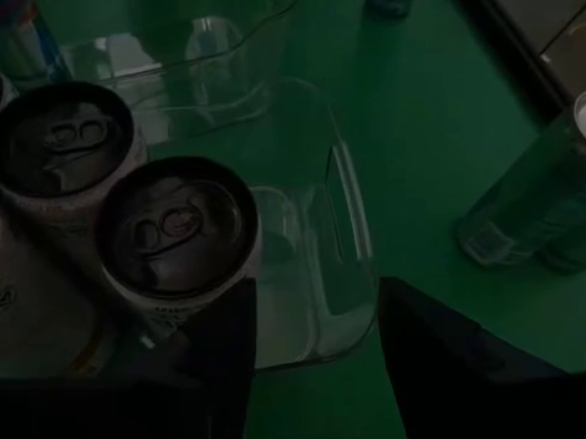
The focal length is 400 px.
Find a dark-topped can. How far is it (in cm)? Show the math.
Pixel: (65, 146)
Edge pixels: (30, 217), (129, 114)
Span in the image = √((129 - 30)² + (217 - 114)²) = 143 px
Physical span ≈ 5.3 cm
Distance from the camera = focal length × physical span / span in the image = 400 × 5.3 / 143 = 14.8 cm
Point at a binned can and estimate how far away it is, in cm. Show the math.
Pixel: (179, 223)
Edge pixels: (108, 279), (247, 190)
Span in the image = √((247 - 108)² + (279 - 190)²) = 165 px
Physical span ≈ 5.5 cm
Distance from the camera = focal length × physical span / span in the image = 400 × 5.5 / 165 = 13.3 cm
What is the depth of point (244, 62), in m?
0.40
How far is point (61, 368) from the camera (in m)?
0.21
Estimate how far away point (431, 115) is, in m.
0.38
